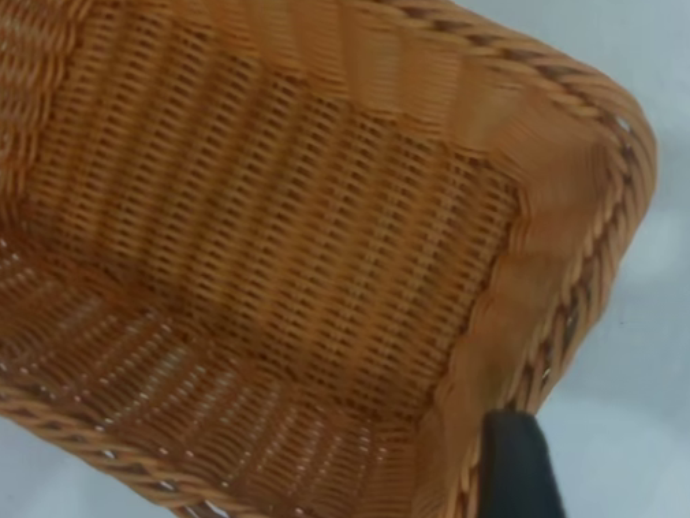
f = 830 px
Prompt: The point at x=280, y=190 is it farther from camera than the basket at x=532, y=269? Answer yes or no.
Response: Yes

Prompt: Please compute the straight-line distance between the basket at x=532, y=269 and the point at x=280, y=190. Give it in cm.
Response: Roughly 12.0 centimetres in a straight line.

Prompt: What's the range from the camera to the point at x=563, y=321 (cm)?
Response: Approximately 26.8 centimetres.

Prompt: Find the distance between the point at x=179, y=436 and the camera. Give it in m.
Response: The point at x=179, y=436 sits about 0.329 metres away.

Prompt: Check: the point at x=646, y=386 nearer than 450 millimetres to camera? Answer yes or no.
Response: Yes

